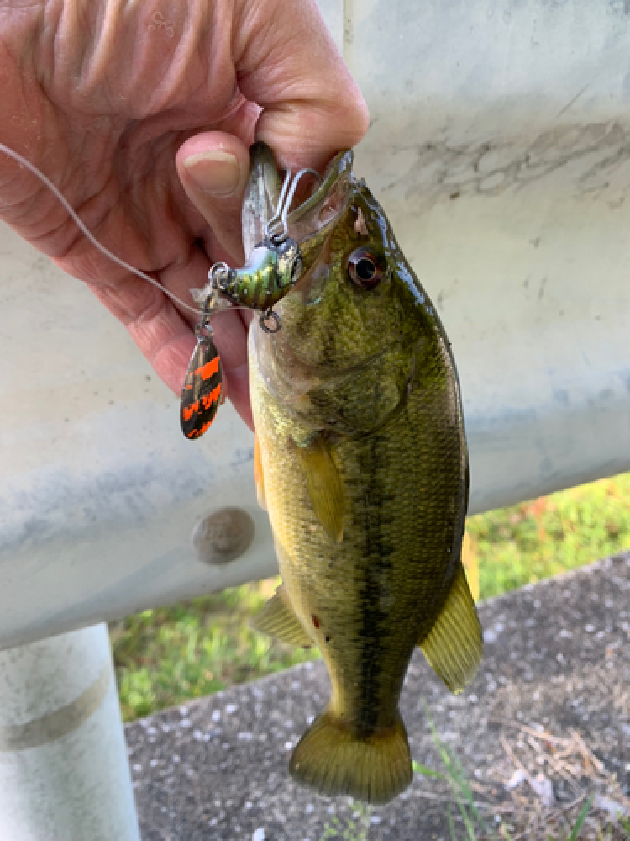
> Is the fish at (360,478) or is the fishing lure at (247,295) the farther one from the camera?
The fish.
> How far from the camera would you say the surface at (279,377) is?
About 13.0 inches.
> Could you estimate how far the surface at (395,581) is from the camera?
About 13.8 inches.
